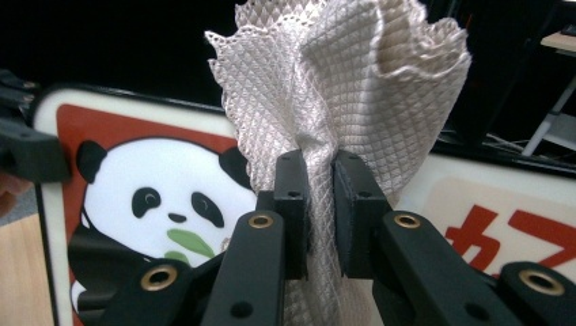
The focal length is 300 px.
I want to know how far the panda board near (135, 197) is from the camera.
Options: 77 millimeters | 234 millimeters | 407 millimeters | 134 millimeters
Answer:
134 millimeters
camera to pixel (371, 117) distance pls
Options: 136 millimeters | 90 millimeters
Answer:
90 millimeters
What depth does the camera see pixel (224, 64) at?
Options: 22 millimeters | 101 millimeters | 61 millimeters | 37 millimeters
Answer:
101 millimeters
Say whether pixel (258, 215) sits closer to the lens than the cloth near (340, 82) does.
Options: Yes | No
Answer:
Yes
